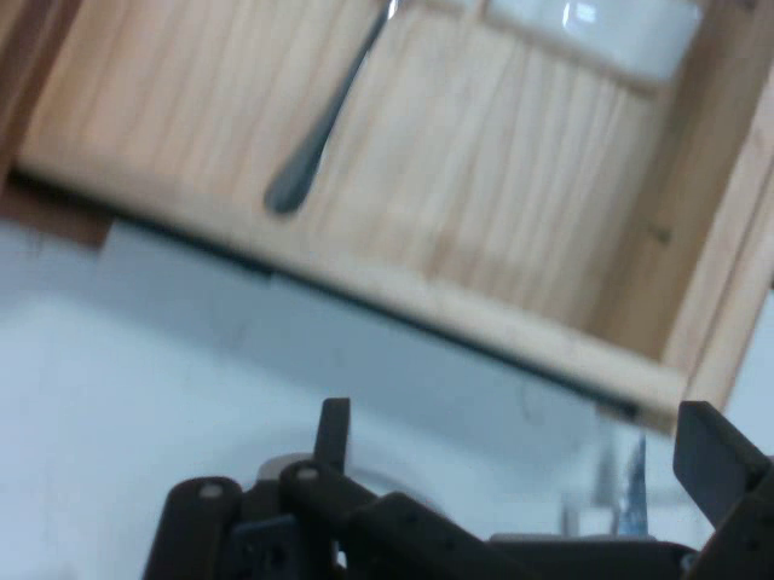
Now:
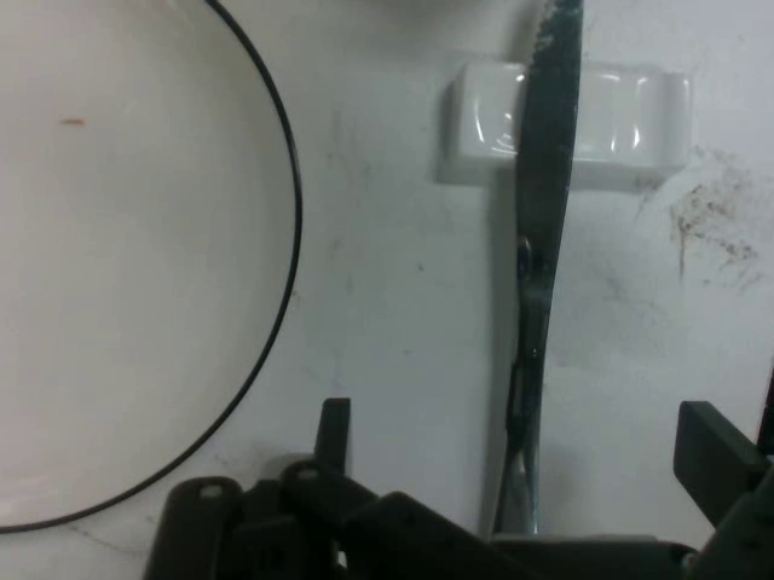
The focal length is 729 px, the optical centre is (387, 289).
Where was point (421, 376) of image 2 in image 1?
out of view
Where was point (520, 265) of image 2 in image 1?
out of view
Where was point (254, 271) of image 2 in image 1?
out of view
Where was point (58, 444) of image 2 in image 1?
out of view
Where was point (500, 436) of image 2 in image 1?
out of view
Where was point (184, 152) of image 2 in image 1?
out of view
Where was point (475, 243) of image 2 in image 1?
out of view
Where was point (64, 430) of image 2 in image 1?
out of view
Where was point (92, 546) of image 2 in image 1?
out of view
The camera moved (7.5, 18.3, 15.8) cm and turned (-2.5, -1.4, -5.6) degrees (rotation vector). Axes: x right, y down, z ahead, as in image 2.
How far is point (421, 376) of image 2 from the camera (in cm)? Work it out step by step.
In image 1: out of view, so can't triangulate
Estimated depth ≈ 23.7 cm
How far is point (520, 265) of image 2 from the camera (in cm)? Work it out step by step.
In image 1: out of view, so can't triangulate
Estimated depth ≈ 23.6 cm
